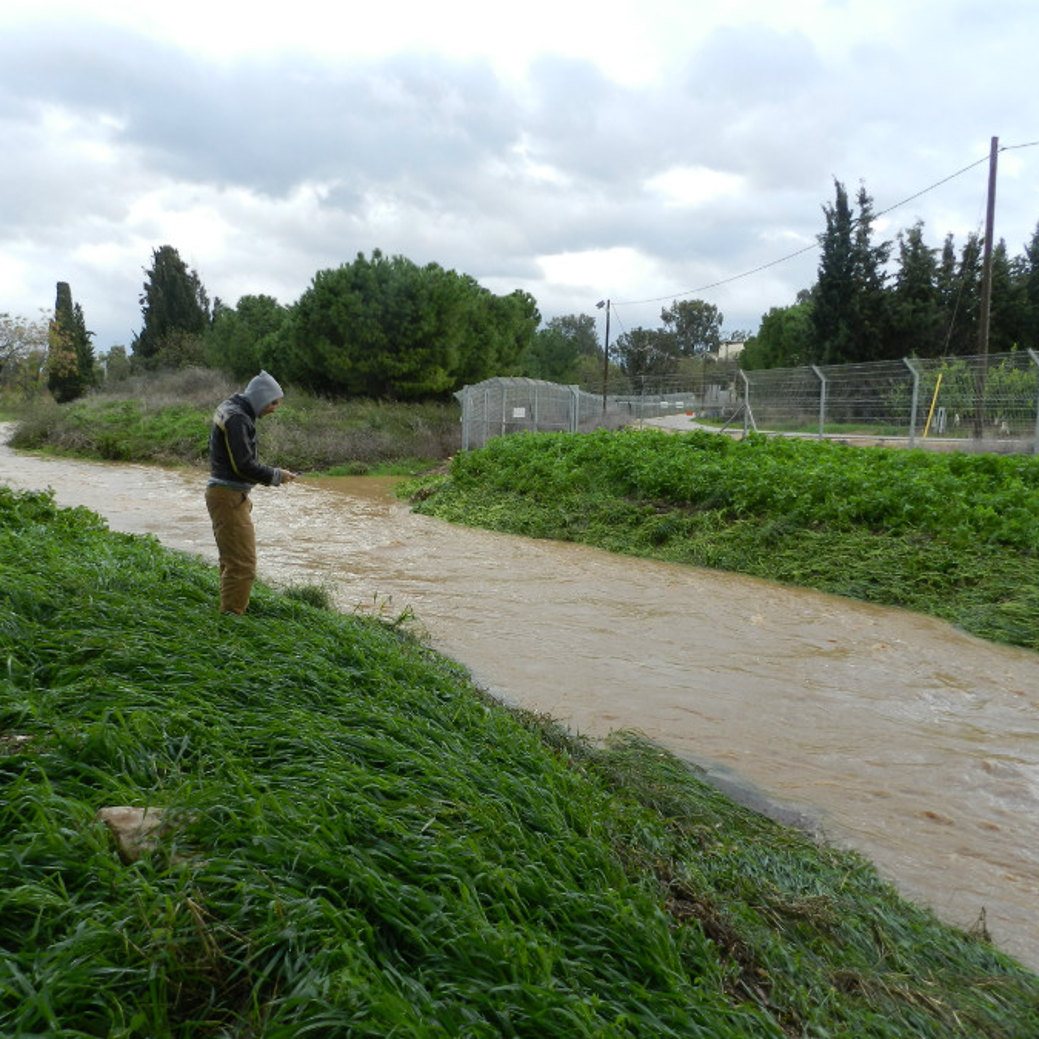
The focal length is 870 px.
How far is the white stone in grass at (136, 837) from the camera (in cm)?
272.9
